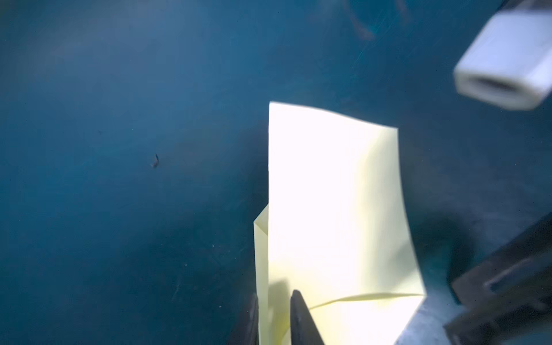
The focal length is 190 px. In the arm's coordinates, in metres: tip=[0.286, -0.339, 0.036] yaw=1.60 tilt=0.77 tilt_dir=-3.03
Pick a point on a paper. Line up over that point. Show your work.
Paper: at (338, 243)
Going straight down, the gripper lands at: (275, 282)
Offset right in the picture ≈ 0.040 m
Offset up in the picture ≈ 0.020 m
Picture right, in the arm's axes = (cos(yaw), sin(yaw)) = (cos(1.60), sin(1.60)) = (-0.029, 1.000)
Picture up, in the arm's axes = (-sin(yaw), cos(yaw)) = (-1.000, -0.029)
Move = offset right × picture right + offset up × picture up = 0.040 × (-0.029, 1.000) + 0.020 × (-1.000, -0.029) = (-0.021, 0.039) m
Goal = tip + move = (0.286, -0.339) + (-0.021, 0.039) = (0.265, -0.300) m
Distance to move = √((-0.021)² + 0.039²) = 0.044 m
Lined up already (within 0.02 m)? 0.044 ≥ 0.02, so no
